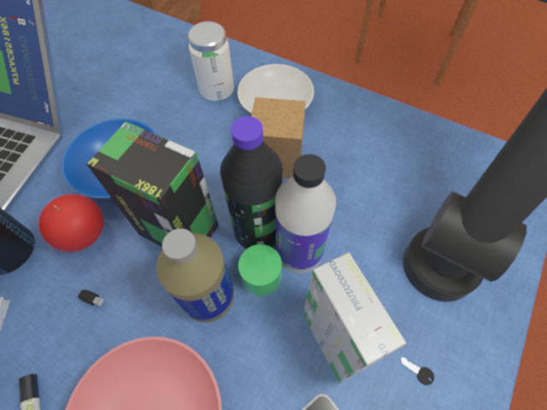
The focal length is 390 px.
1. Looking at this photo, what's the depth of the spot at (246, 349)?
Roughly 46.6 centimetres.
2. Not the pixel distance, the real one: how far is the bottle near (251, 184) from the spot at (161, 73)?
They're about 42.2 centimetres apart.
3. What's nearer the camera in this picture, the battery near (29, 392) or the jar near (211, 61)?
Should be the battery.
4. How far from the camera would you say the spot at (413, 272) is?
The depth is 48.2 centimetres.
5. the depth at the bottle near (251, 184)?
39.1 centimetres, roughly.
